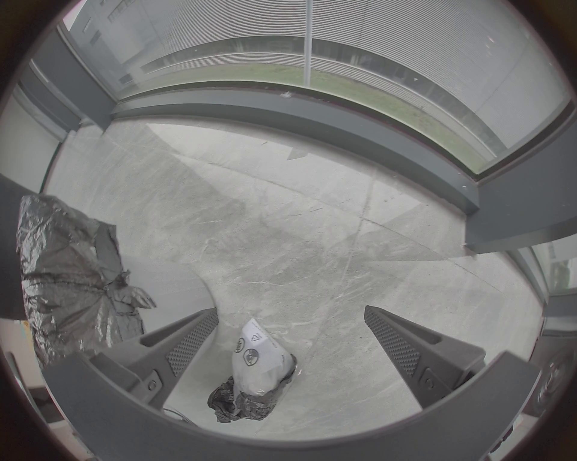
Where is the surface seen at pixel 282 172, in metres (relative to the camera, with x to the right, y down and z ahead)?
(-0.009, -0.108, 0.270)

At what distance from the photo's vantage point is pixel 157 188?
0.284 m

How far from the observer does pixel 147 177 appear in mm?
293

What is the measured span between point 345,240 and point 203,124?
0.410 m

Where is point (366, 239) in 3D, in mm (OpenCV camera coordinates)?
(130, 11, 241)

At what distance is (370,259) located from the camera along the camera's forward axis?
0.235 metres

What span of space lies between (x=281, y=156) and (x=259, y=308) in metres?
0.270

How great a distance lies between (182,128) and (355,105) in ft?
1.350

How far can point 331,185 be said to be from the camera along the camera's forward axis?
0.260 meters

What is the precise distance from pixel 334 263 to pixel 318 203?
0.332 ft

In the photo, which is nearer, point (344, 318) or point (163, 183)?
point (344, 318)

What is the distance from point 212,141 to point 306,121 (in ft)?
0.677

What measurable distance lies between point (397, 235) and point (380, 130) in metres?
0.192

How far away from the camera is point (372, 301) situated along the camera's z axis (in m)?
0.223

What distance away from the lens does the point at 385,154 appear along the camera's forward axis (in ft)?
0.771

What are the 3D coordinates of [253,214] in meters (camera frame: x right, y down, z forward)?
(-0.057, -0.030, 0.260)

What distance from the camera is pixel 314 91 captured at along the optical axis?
0.242 metres

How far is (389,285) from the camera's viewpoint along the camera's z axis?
225mm

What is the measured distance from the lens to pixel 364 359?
0.205 m
